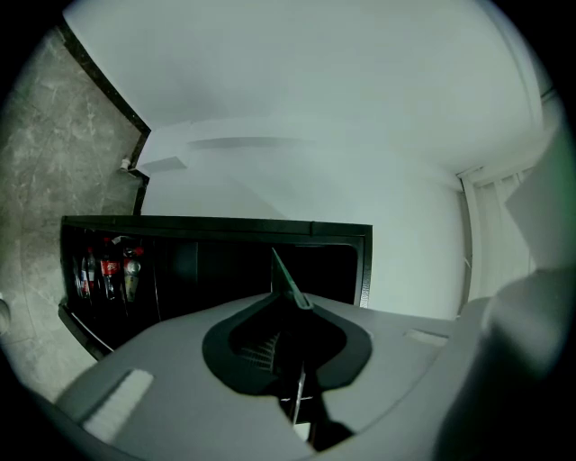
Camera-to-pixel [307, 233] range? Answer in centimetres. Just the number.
18.9
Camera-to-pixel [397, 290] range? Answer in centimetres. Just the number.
62.8
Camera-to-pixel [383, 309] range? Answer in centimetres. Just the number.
61.1
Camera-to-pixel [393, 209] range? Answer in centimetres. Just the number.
67.0
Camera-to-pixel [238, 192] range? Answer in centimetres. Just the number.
60.1
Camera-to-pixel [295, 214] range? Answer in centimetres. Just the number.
61.3
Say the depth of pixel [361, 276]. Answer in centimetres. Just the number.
19.9
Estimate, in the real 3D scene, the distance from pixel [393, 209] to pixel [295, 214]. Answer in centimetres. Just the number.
58.7
